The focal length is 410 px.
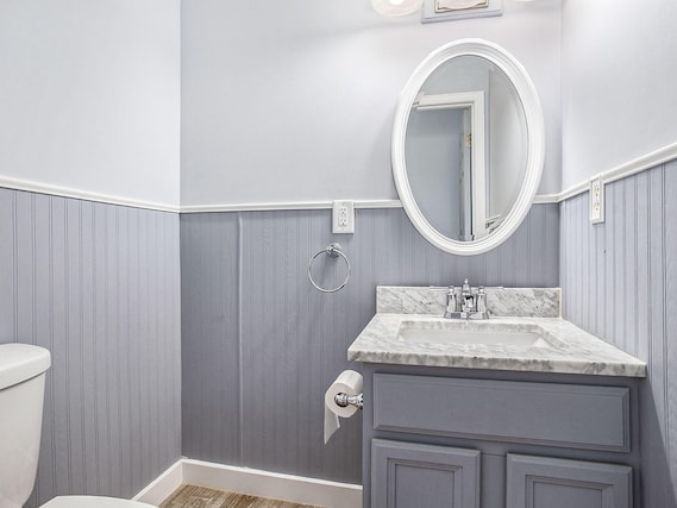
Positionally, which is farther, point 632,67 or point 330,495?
point 330,495

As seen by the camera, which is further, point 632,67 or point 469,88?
point 469,88

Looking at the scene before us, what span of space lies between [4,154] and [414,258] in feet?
4.27

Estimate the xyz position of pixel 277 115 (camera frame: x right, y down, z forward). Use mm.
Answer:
(-251, -569, 1698)

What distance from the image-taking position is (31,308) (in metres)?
1.15

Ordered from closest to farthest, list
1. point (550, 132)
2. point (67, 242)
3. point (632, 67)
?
point (632, 67), point (67, 242), point (550, 132)

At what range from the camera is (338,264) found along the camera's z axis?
1.64 m

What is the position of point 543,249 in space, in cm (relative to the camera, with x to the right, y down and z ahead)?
(74, -2, 149)

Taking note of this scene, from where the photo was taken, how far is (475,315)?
56.6 inches

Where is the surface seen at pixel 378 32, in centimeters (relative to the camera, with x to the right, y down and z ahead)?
(16, -86, 161)

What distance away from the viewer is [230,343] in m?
1.75

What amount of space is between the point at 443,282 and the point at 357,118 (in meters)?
0.72

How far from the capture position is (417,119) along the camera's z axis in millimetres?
1564

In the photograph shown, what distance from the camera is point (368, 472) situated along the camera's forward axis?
1.03m

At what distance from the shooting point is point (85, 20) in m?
1.31

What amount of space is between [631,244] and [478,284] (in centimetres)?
60

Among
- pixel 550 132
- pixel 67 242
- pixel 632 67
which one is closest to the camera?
pixel 632 67

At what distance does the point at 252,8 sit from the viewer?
1719mm

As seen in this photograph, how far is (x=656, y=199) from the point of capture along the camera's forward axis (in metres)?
0.86

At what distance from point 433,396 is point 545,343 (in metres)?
0.49

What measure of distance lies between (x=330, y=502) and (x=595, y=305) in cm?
122

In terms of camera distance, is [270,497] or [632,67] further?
[270,497]

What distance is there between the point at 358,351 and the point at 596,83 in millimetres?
999
